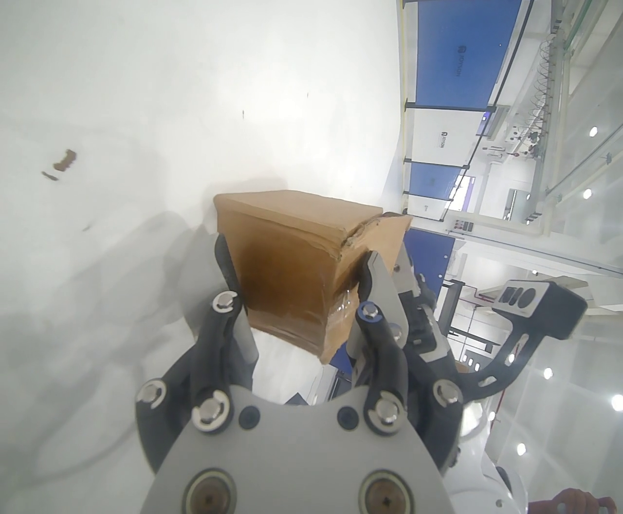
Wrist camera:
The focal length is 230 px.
1. Which is farther from the spot the photo was taken from, the brown cardboard carton at <297, 263> or the spot at pixel <457, 53>?
A) the brown cardboard carton at <297, 263>
B) the spot at pixel <457, 53>
B
2. Hey, which is nearer the camera, the spot at pixel <279, 366> or the small brown scrap at <64, 160>?
A) the small brown scrap at <64, 160>
B) the spot at pixel <279, 366>
A
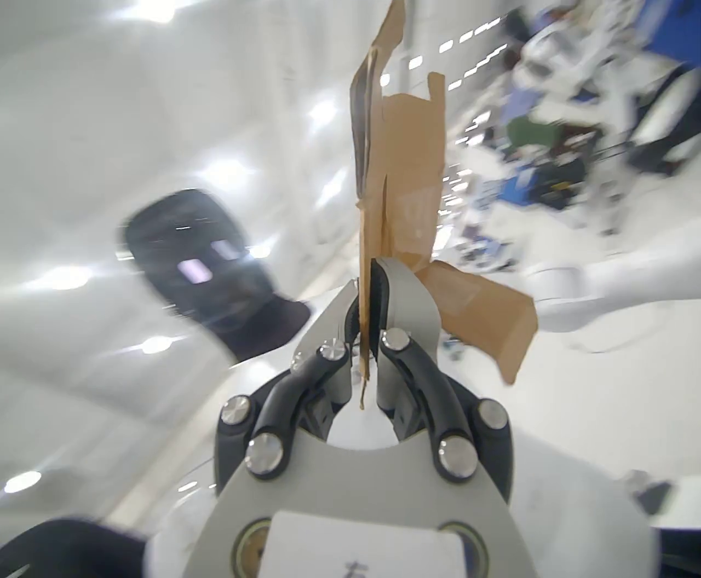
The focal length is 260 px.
3. Which is farther from the spot the photo was taken from, the spot at pixel <133, 359> or the spot at pixel <373, 428>?
A) the spot at pixel <133, 359>
B) the spot at pixel <373, 428>
A
